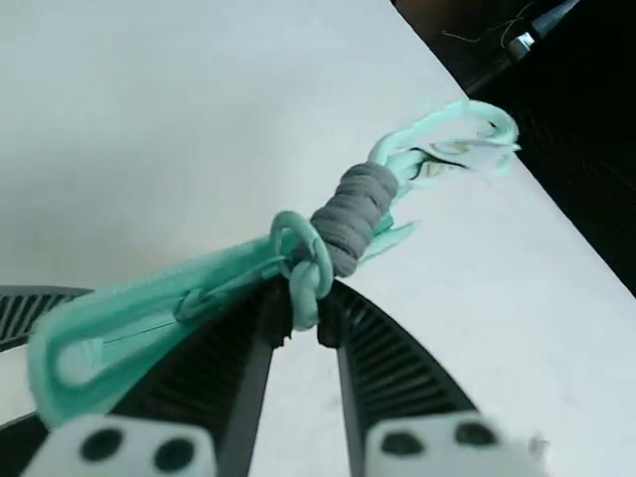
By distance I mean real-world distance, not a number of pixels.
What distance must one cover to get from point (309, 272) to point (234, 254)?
0.031 m

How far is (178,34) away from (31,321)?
30.5cm

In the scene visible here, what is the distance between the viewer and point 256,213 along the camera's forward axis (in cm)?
34.9

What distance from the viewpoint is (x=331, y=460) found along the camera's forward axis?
313 mm

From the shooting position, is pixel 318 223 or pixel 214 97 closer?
pixel 318 223

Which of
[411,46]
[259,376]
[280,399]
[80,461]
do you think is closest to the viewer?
[80,461]

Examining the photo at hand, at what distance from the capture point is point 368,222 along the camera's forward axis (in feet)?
0.473

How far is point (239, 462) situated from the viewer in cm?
8.8

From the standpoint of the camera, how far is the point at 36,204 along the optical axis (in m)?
0.308

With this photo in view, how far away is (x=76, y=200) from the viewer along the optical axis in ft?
1.036

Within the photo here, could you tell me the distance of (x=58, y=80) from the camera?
0.337m

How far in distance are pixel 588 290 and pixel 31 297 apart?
0.427 meters

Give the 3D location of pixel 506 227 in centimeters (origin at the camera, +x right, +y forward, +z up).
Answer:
(16.2, 40.6, 1.1)

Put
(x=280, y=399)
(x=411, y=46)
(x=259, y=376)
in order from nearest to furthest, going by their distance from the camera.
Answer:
1. (x=259, y=376)
2. (x=280, y=399)
3. (x=411, y=46)

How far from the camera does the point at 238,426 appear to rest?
0.289 feet

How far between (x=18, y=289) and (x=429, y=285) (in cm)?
29.1

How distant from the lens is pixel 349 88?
40.7 cm

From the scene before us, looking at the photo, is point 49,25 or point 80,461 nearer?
point 80,461

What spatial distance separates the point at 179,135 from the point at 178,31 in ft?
0.321

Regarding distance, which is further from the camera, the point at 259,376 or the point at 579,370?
the point at 579,370

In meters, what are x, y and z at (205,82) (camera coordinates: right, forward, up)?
(-0.101, 0.370, 0.128)

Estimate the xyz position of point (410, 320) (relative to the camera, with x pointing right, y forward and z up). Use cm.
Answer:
(6.7, 35.6, -6.5)

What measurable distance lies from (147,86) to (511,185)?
32.9 centimetres
